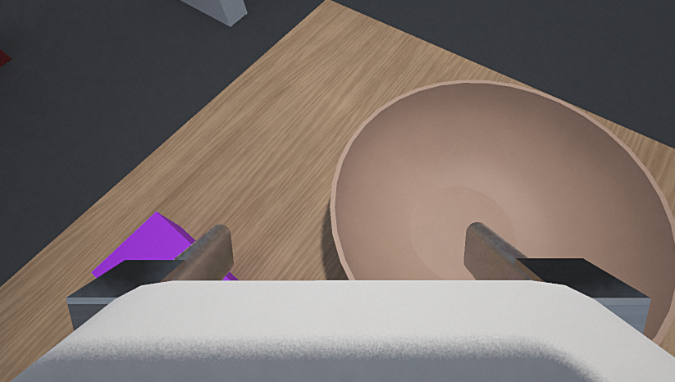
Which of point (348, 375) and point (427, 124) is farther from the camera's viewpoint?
point (427, 124)

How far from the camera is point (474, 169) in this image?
25.6cm

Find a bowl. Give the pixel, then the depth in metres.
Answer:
[503, 184], 0.250 metres

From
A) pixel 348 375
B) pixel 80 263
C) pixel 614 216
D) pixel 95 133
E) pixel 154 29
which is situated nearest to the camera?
pixel 348 375

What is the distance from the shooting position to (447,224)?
0.790 ft

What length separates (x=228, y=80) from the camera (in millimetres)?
1348

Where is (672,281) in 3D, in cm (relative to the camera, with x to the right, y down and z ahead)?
(17.6, 4.8, 16.3)

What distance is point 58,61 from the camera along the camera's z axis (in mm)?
1461

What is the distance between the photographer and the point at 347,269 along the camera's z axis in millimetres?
172

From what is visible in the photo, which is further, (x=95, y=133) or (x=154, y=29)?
(x=154, y=29)

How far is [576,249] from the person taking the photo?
213 millimetres

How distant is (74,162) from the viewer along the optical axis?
1203 millimetres

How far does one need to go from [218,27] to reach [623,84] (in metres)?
1.788

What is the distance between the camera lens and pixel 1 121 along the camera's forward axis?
131.5 centimetres

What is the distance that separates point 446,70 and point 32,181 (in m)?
1.559

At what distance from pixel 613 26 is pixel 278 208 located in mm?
1843

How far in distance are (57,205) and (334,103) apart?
1329 mm

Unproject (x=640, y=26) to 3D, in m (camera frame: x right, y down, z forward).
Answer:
(1.333, -0.721, 1.358)
